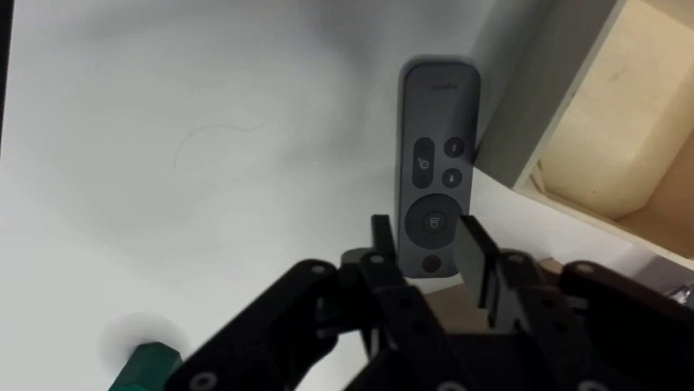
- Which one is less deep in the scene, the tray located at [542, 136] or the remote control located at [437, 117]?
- the tray
